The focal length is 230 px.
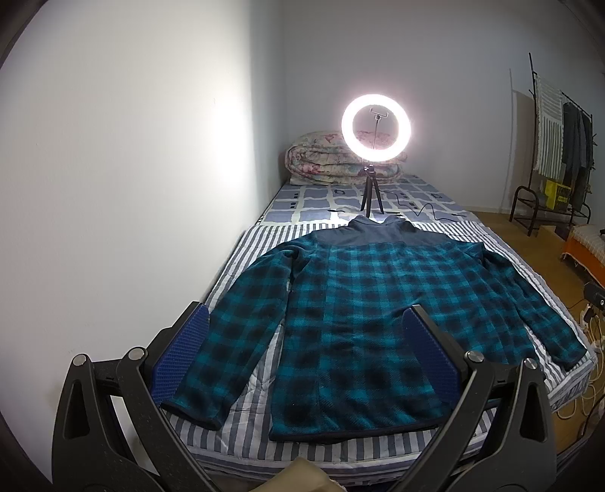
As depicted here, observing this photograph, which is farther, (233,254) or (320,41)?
(320,41)

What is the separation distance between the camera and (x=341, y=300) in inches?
17.97

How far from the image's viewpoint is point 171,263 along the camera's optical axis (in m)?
0.39

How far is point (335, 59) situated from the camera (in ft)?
4.69

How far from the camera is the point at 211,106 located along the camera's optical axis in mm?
495

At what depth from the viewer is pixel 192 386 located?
28.1 cm

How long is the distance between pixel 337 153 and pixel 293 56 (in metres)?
1.00

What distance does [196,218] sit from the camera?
482 mm

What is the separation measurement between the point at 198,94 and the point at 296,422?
0.65 metres

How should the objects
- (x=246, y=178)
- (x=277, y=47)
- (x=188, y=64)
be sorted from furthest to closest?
(x=277, y=47), (x=246, y=178), (x=188, y=64)

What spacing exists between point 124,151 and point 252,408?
0.42m

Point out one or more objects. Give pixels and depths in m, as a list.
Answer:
- folded quilt (321,159): 1.304 m
- small tripod (374,129): 0.814 m

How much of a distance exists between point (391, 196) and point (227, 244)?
34.84 inches

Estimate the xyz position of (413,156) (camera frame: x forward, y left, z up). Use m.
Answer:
(1.741, -0.945, 0.713)

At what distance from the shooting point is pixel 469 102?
142.8 cm

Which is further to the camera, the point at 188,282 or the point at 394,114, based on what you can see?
the point at 394,114

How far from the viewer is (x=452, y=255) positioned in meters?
0.57

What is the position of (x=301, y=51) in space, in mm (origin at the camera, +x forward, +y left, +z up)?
(1407, 21, 1504)
